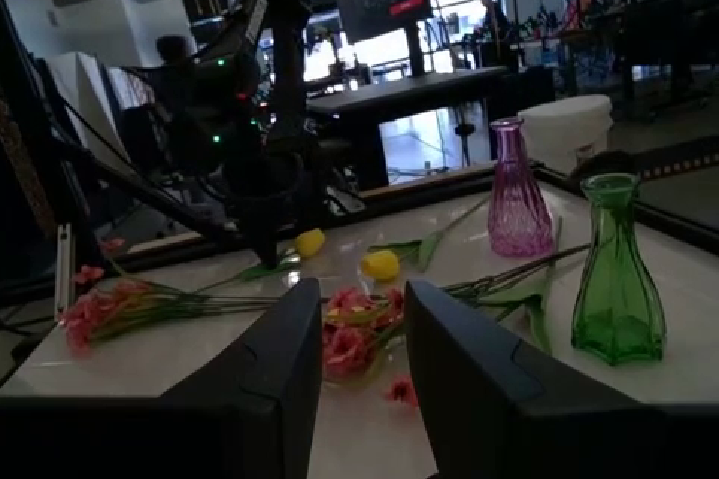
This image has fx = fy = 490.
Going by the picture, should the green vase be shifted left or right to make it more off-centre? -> right
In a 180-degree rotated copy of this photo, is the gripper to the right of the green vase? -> yes
